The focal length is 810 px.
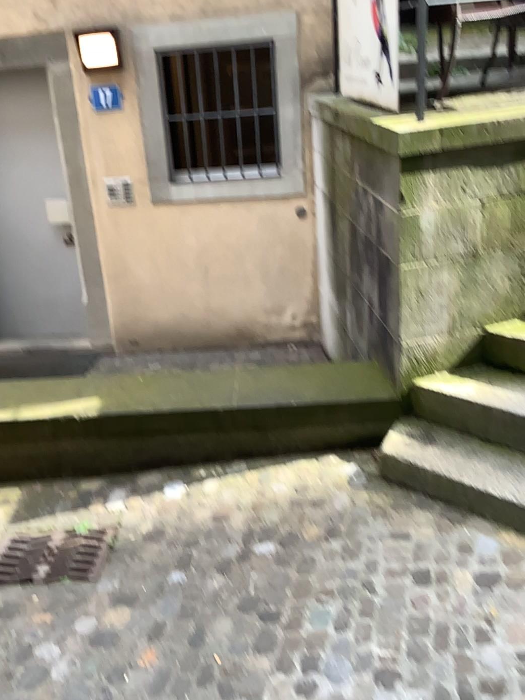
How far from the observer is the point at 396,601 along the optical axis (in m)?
2.82

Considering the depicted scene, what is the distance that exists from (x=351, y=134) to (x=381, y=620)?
2186 mm

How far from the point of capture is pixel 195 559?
3.18 meters

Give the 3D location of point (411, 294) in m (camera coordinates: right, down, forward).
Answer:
(0.67, -0.25, 3.65)

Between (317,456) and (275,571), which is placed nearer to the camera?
(275,571)

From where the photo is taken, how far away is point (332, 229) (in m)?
4.15

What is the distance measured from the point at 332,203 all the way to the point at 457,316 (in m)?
0.88

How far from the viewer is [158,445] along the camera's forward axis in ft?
12.7

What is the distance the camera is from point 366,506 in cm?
337

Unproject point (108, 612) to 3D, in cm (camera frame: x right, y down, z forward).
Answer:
(-56, 96, 294)

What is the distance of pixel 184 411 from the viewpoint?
3.87 m

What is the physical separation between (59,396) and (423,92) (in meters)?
2.23

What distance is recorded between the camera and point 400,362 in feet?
12.5

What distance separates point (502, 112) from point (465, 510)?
1.67 meters

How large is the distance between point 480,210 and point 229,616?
2.03 metres

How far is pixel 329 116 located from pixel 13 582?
2562 millimetres

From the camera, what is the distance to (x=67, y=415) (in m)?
3.86

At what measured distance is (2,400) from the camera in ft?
12.8

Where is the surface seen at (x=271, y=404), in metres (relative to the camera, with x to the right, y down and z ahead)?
(0.04, 0.26, 3.86)
